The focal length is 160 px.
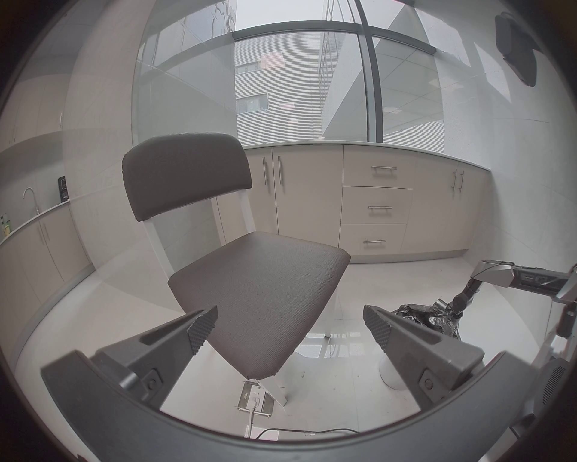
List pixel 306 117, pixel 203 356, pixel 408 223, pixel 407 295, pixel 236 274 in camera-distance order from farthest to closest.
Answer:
pixel 306 117 → pixel 408 223 → pixel 407 295 → pixel 203 356 → pixel 236 274

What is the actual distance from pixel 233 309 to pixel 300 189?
716 mm

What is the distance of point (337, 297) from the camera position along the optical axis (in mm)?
815

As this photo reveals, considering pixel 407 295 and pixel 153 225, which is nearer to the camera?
pixel 153 225

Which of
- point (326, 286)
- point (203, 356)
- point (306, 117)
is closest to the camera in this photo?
point (326, 286)

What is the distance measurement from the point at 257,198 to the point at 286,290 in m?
0.69

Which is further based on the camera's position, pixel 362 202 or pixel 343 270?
pixel 362 202

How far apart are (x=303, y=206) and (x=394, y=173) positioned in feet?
1.83

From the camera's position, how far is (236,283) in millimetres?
320

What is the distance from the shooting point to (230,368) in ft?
1.56

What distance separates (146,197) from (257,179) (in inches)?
24.47

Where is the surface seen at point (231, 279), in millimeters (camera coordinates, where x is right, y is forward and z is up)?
(-129, 336, -108)

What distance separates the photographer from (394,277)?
89.2cm

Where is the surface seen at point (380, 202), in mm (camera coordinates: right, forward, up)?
(532, 815, 171)

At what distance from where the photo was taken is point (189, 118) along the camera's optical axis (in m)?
0.62

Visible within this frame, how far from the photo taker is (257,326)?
0.734 ft

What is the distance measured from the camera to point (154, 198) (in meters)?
0.29

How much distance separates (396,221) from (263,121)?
1295mm

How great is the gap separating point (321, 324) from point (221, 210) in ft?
2.83

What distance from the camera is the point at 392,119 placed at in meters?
0.96

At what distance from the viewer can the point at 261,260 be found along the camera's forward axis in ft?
1.31

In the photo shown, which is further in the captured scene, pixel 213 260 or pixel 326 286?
pixel 213 260

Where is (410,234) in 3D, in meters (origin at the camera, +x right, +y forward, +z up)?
(0.809, 0.872, -0.018)
